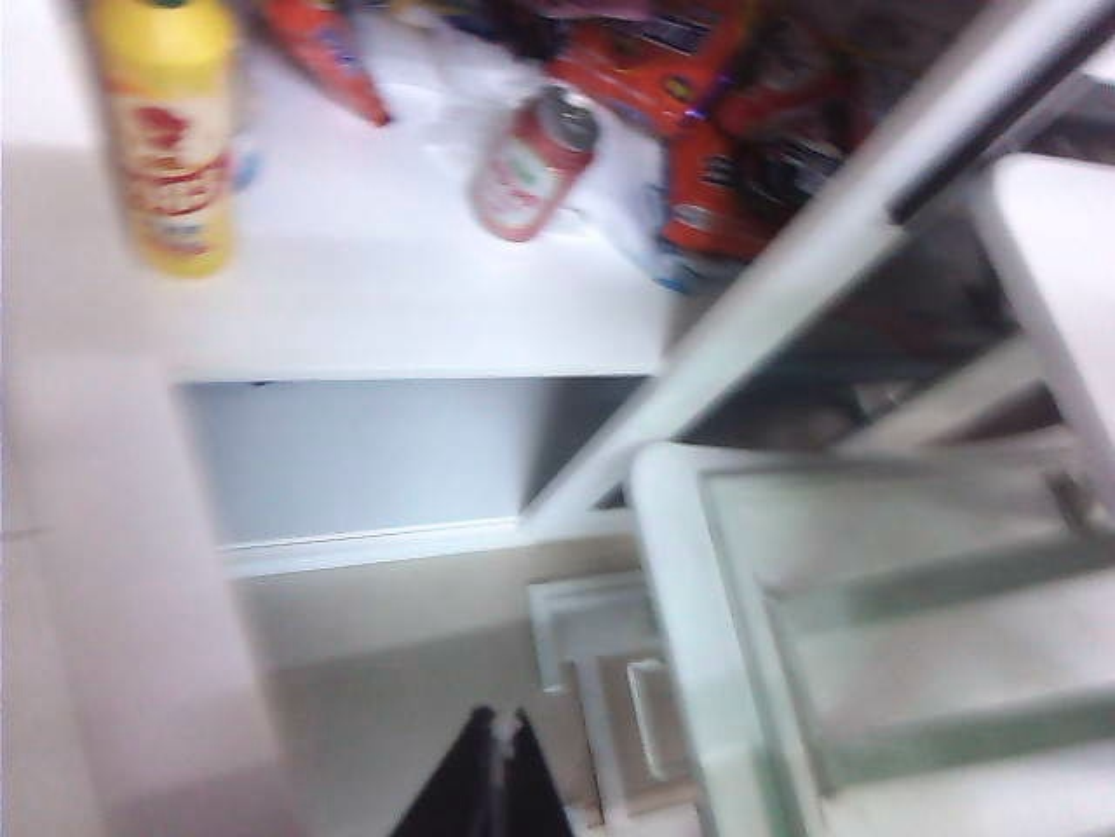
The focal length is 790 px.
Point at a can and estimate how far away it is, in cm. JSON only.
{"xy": [540, 157], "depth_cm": 55.6}
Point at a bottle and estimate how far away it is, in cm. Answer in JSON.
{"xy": [164, 51], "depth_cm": 37.2}
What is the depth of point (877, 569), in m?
0.760
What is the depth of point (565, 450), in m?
1.036
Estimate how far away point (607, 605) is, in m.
1.045
